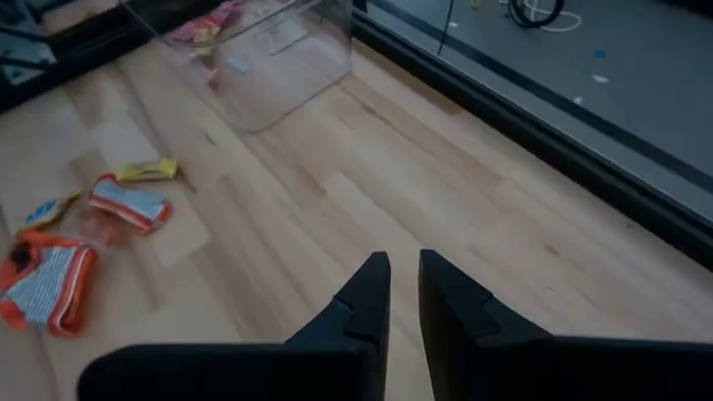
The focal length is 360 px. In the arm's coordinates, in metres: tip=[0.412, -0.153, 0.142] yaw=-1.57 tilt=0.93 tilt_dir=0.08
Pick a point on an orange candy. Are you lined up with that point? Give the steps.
Orange candy: pixel (46, 283)
Where the gripper would land if lowered vertically: (401, 355)
Offset right in the picture ≈ -0.252 m
Offset up in the picture ≈ 0.046 m
Picture right, in the arm's axes = (cos(yaw), sin(yaw)) = (cos(-1.57), sin(-1.57)) = (0.001, -1.000)
Picture up, in the arm's axes = (-sin(yaw), cos(yaw)) = (1.000, 0.001)
Move = offset right * picture right + offset up * picture up = -0.252 * (0.001, -1.000) + 0.046 * (1.000, 0.001) = (0.046, 0.252) m
New position = tip + move = (0.412, -0.153) + (0.046, 0.252) = (0.458, 0.099) m
Distance to move = sqrt(0.046^2 + 0.252^2) = 0.256 m
Lined up (within 0.02 m)? 0.256 >= 0.02, so no
